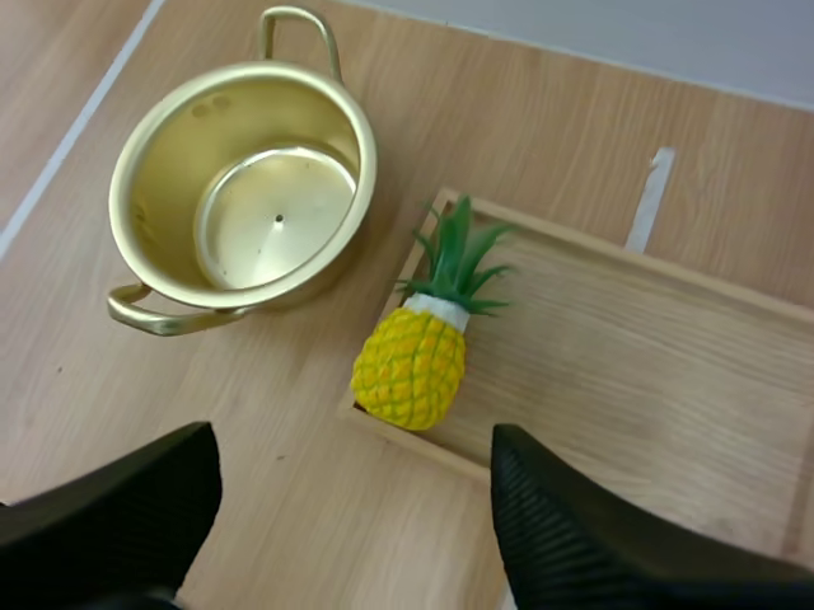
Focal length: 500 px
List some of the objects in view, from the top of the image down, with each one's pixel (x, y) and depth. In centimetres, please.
- gold metal pot: [247, 187], 36.6 cm
- yellow toy pineapple: [408, 374], 25.0 cm
- wooden tray: [688, 397], 28.3 cm

